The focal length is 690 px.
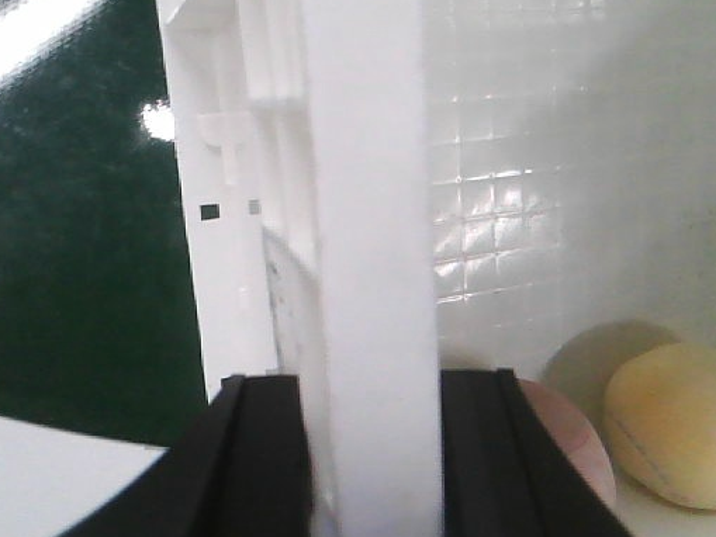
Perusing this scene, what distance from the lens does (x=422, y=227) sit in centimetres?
7.7

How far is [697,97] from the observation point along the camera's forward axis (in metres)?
0.36

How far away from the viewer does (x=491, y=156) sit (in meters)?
0.34

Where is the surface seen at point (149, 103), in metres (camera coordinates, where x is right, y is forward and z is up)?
(-0.105, 0.353, 0.084)

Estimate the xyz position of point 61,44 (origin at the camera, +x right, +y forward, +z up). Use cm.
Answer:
(-14.9, 35.2, 11.3)

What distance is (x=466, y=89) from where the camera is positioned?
329 millimetres

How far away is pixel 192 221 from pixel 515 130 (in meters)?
0.16

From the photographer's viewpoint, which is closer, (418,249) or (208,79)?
(418,249)

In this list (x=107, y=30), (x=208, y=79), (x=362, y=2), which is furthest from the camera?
(x=107, y=30)

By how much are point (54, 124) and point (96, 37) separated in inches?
1.93

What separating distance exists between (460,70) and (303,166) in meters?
0.26

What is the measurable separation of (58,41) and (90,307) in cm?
13.5

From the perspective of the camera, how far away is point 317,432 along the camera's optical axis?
8.8cm

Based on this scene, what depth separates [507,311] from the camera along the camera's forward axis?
35.5cm

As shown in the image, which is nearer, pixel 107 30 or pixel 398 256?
pixel 398 256

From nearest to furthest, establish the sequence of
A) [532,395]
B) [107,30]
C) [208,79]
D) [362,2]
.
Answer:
[362,2] → [208,79] → [532,395] → [107,30]

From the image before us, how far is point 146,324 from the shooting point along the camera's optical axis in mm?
358

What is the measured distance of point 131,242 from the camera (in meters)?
0.35

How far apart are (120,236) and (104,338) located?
0.05m

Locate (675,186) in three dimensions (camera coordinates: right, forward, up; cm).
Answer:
(16.7, 36.2, 4.3)

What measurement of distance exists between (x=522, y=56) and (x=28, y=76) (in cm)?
24.6

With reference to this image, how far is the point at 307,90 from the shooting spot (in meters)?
0.07

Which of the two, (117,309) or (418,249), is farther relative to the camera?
(117,309)
